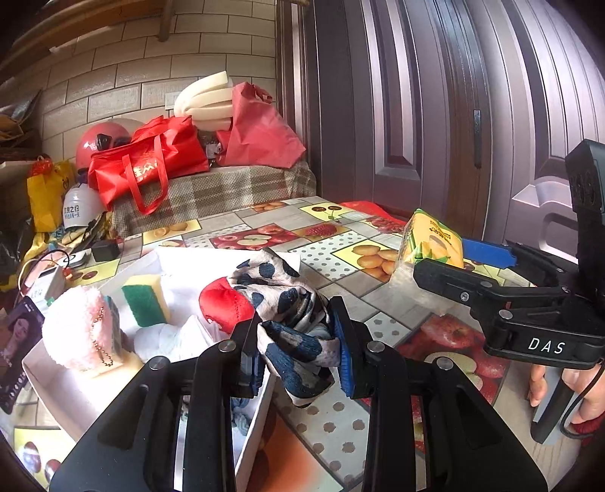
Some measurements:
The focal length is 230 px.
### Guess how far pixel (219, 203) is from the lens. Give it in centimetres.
73 cm

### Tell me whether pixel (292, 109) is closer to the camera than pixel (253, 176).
no

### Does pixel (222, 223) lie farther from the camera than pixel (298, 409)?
yes

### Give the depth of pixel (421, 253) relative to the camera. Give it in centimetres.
13 cm

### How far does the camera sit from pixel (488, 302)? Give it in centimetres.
8 cm

